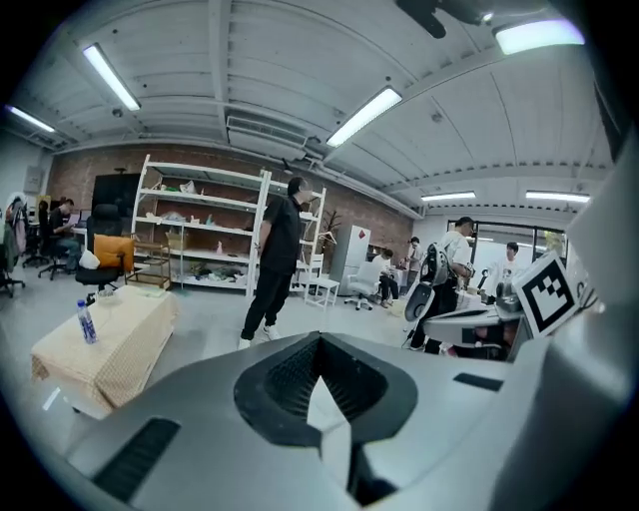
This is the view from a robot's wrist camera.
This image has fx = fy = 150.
### Of point <409, 232> and point <288, 310>, which has the smaller depth?
Point <288, 310>.

### Next: depth of point <243, 259> minus depth of point <353, 334>. (Unit: metres)
About 0.40 m.

### What is the depth value of point <222, 141>? (Unit: metres)
About 2.06 m.

